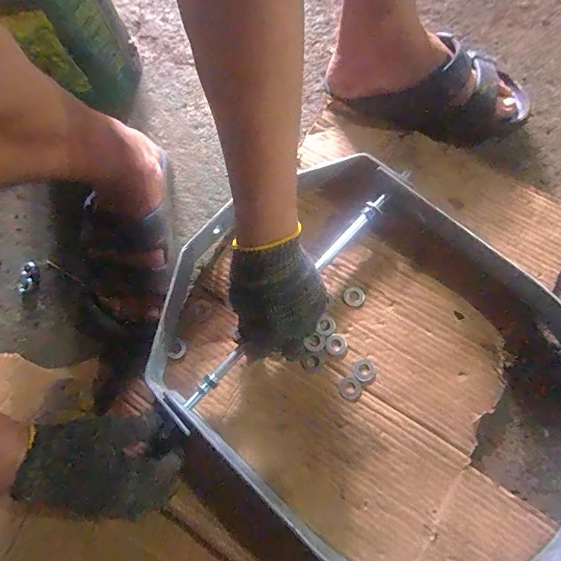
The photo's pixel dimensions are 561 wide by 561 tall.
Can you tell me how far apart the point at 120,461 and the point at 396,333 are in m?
0.353

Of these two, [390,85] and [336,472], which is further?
[390,85]

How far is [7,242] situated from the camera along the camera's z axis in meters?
0.529

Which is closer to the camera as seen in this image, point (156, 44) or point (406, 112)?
point (406, 112)

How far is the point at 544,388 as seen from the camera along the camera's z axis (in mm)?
446

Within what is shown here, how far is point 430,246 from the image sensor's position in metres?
0.471

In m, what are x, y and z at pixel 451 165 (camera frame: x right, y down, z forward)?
(0.234, -0.157, 0.517)

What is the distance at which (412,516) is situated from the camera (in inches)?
16.23

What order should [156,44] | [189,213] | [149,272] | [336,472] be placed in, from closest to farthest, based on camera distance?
[336,472], [149,272], [189,213], [156,44]

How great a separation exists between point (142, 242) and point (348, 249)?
0.854 ft

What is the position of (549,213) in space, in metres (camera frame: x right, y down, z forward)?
(0.352, -0.088, 0.498)

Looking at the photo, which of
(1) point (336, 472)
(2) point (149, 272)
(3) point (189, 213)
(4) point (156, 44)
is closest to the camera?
(1) point (336, 472)

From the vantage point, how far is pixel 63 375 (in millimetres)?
469

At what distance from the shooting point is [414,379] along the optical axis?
0.446 metres

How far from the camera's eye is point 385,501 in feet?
1.368

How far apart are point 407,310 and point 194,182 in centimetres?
33.7

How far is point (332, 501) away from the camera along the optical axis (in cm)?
41.7

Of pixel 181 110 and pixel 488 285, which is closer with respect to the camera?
pixel 488 285

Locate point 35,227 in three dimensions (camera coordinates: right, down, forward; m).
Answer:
(-0.343, -0.074, 0.530)

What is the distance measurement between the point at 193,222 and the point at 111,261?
0.385ft

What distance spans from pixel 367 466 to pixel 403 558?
95 millimetres

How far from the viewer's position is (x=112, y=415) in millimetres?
448

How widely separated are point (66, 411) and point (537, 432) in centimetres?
54.9
